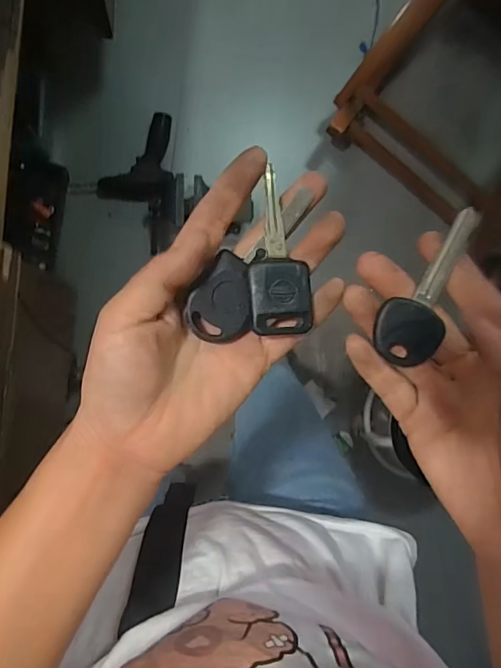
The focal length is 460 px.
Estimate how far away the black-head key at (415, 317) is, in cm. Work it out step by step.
Opposite edges: (480, 215), (373, 343)
Physical size ≈ 7.6 cm
Size in pixels = √((480 - 373)² + (343 - 215)²) = 167 px
Depth = focal length · physical size / size in pixels = 460 · 7.6 / 167 = 20.9 cm
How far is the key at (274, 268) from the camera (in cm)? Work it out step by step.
Opposite edges: (268, 163), (284, 334)
Physical size ≈ 7.8 cm
Size in pixels = √((284 - 268)² + (334 - 163)²) = 172 px
Depth = focal length · physical size / size in pixels = 460 · 7.8 / 172 = 20.9 cm
